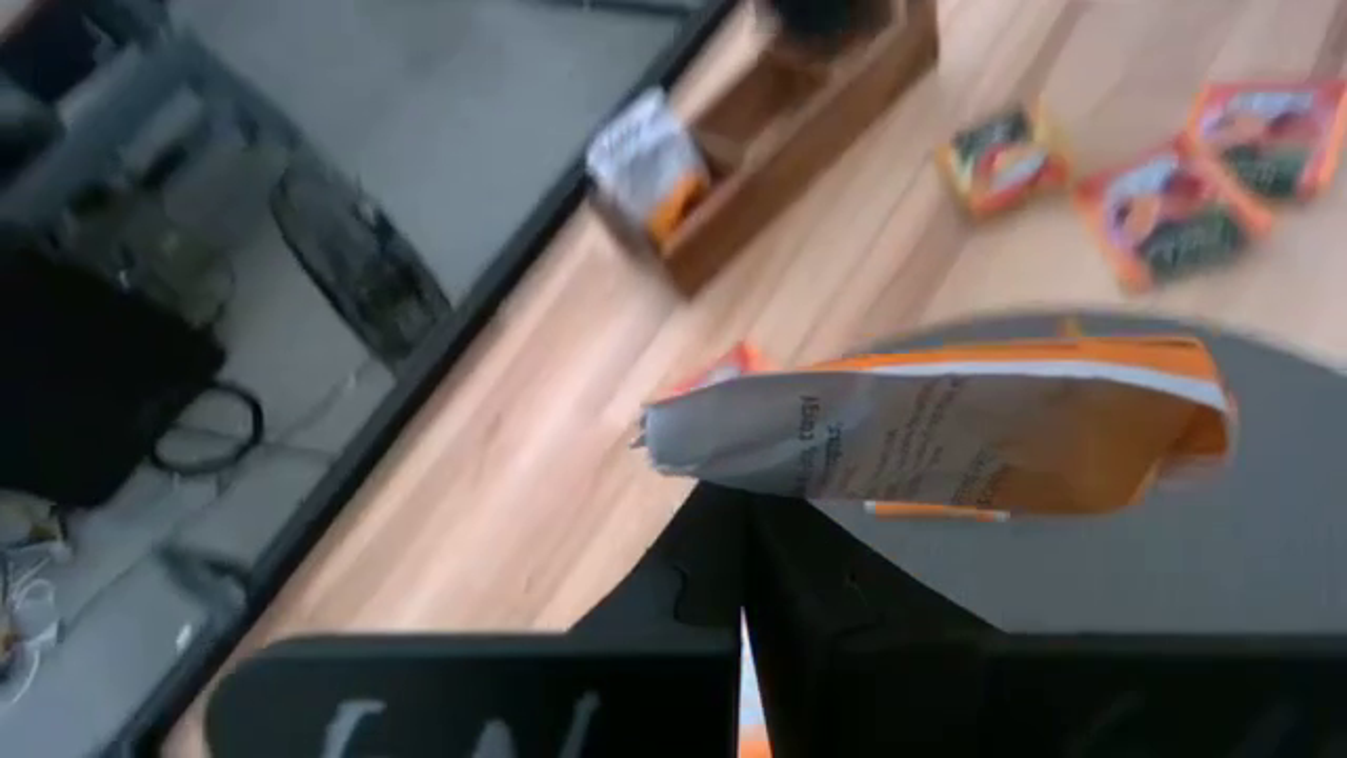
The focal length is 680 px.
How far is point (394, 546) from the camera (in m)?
0.44
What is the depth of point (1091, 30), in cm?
42.3
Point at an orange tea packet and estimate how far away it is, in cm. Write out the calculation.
Pixel: (1002, 158)
Opposite edges: (952, 184), (1054, 138)
Size in the image = √((1054 - 952)² + (184 - 138)²) = 112 px
Real size ≈ 6.2 cm
Distance = focal length · real size / size in the image = 680 · 6.2 / 112 = 37.6 cm
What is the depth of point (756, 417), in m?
0.09
